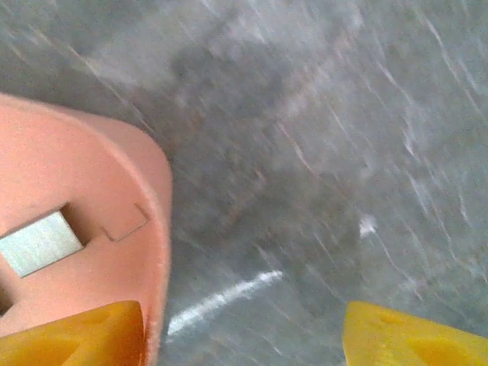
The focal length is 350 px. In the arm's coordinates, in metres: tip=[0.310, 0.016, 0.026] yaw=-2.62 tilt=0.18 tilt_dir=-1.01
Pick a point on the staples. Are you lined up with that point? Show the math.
Staples: pixel (36, 242)
Spot straight below the gripper: (244, 291)
Error right in the picture ≈ -0.057 m
Error up in the picture ≈ 0.020 m
Picture right, in the arm's axes = (cos(yaw), sin(yaw)) = (cos(-2.62), sin(-2.62)) = (-0.867, -0.498)
Picture up, in the arm's axes = (-sin(yaw), cos(yaw)) = (0.498, -0.867)
Move = error right × picture right + error up × picture up = -0.057 × (-0.867, -0.498) + 0.020 × (0.498, -0.867) = (0.059, 0.011) m
Target = tip + move = (0.310, 0.016) + (0.059, 0.011) = (0.369, 0.027) m
Distance to move = √(0.059² + 0.011²) = 0.060 m
Lined up (within 0.02 m)? 0.060 ≥ 0.02, so no
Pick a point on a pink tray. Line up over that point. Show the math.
Pink tray: pixel (54, 156)
Spot straight below the gripper: (244, 291)
Error right in the picture ≈ -0.050 m
Error up in the picture ≈ 0.043 m
Picture right, in the arm's axes = (cos(yaw), sin(yaw)) = (cos(-2.62), sin(-2.62)) = (-0.867, -0.498)
Picture up, in the arm's axes = (-sin(yaw), cos(yaw)) = (0.498, -0.867)
Move = error right × picture right + error up × picture up = -0.050 × (-0.867, -0.498) + 0.043 × (0.498, -0.867) = (0.065, -0.012) m
Target = tip + move = (0.310, 0.016) + (0.065, -0.012) = (0.375, 0.004) m
Distance to move = √(0.065² + (-0.012)²) = 0.066 m
Lined up before the move (within 0.02 m)? 0.066 ≥ 0.02, so no
